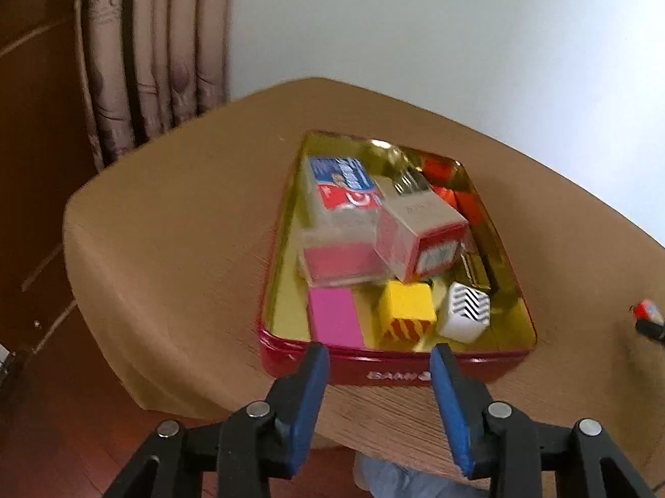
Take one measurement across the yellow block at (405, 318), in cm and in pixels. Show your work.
Real size: about 3.9 cm
Edge pixels: (404, 341), (409, 283)
Size in the image = sqrt((409 - 404)^2 + (341 - 283)^2) = 58 px
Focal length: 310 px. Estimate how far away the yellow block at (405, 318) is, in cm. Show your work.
Distance from the camera = focal length * real size / size in the image = 310 * 3.9 / 58 = 20.8 cm
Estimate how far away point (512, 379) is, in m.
0.226
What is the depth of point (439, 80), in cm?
52.5
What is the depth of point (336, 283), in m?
0.211
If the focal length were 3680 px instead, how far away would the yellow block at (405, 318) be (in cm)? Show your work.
Distance from the camera = focal length * real size / size in the image = 3680 * 3.9 / 58 = 247.4 cm
